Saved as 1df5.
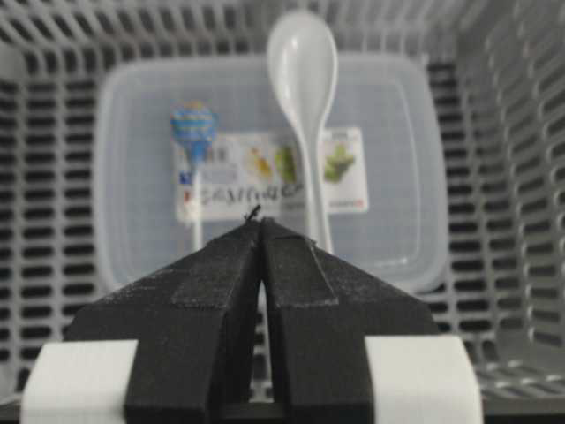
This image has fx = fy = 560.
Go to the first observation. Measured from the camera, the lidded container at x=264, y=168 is three hundred forty-five millimetres away.
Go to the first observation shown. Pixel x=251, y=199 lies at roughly three hundred forty millimetres from the camera.
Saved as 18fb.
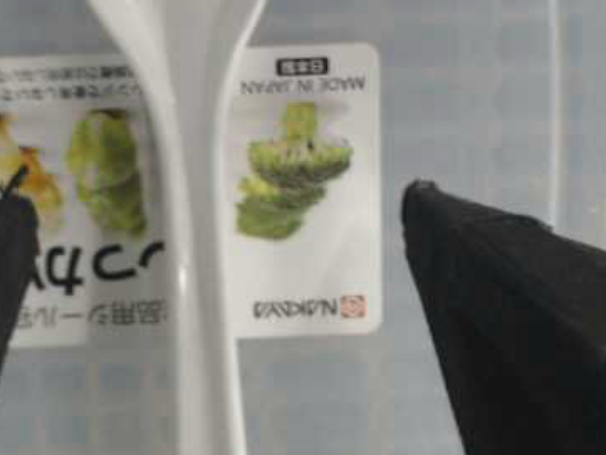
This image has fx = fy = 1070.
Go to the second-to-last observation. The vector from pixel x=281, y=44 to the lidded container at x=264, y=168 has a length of eighty millimetres.
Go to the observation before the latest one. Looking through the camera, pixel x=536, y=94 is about three hundred eighty millimetres away.
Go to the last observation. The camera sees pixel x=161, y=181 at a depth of one hundred eighty-eight millimetres.
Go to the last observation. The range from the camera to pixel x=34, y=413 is two hundred millimetres.
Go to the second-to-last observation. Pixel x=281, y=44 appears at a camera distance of three hundred fifty-four millimetres.
